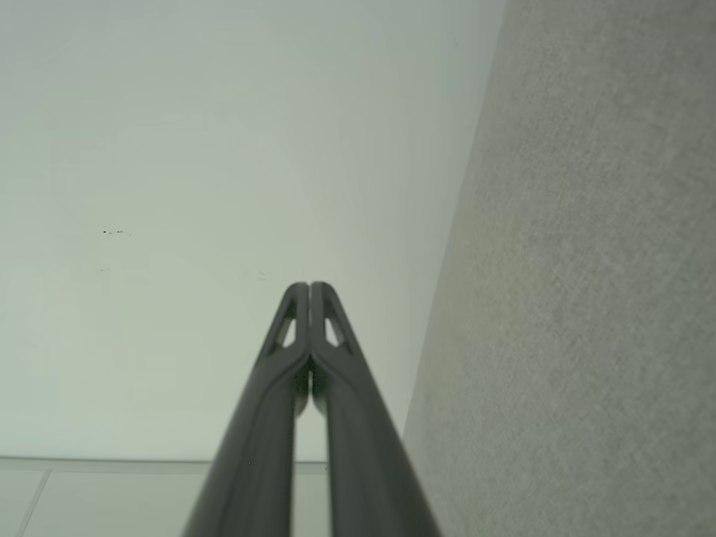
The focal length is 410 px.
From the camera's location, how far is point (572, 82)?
21.9cm

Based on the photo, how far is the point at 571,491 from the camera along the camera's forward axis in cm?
21.5

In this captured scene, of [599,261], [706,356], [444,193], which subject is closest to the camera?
[706,356]

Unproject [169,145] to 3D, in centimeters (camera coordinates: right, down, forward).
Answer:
(-27.6, -18.1, 56.0)

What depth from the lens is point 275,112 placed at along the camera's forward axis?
1.833 ft

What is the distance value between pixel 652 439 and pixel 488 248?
16.7 cm

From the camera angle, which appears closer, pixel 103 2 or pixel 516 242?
pixel 516 242

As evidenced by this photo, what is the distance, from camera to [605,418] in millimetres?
194

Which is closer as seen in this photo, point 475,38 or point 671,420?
point 671,420

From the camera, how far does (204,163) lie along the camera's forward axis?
580mm

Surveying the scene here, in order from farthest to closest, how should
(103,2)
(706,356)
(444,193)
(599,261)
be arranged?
(444,193), (103,2), (599,261), (706,356)

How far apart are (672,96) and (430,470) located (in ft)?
1.35

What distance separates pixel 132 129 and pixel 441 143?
0.45 meters

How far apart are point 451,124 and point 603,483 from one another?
50.5 centimetres

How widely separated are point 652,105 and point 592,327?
98mm

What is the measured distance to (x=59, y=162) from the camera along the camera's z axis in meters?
0.54

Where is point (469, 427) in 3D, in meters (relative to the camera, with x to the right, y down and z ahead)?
(0.091, 0.131, 0.342)

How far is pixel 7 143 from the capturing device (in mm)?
515

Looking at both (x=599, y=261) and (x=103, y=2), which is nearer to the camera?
(x=599, y=261)

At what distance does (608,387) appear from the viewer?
193mm

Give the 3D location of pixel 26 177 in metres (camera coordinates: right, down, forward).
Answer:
(-0.493, -0.137, 0.535)

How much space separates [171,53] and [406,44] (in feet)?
1.01

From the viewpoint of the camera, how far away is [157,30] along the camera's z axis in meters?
0.48
